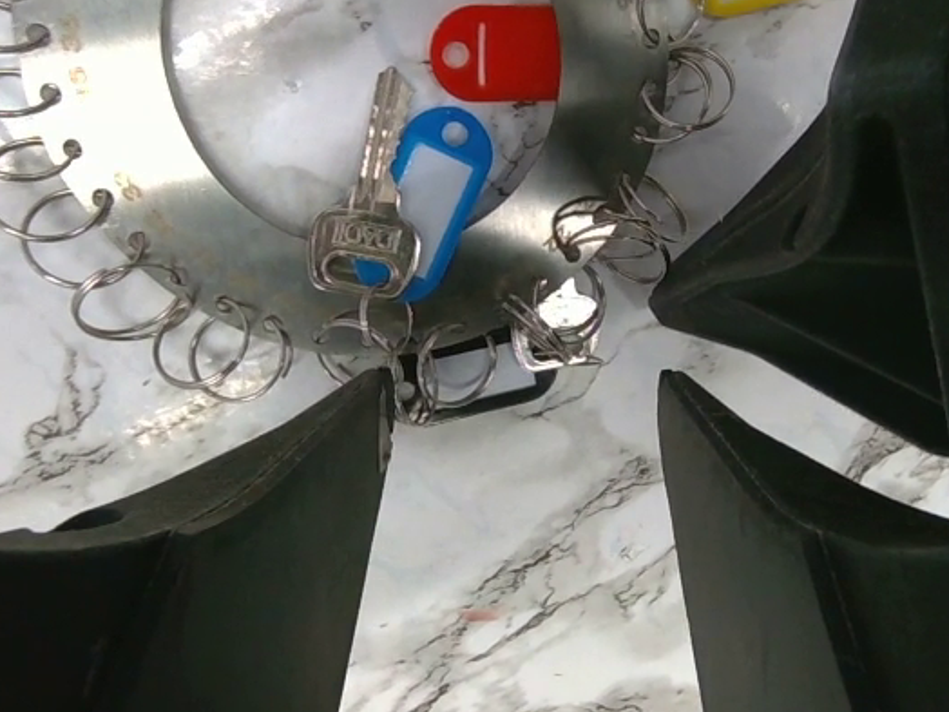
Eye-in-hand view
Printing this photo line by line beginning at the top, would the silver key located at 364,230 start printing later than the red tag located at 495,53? yes
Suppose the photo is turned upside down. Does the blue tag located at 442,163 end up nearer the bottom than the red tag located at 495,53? no
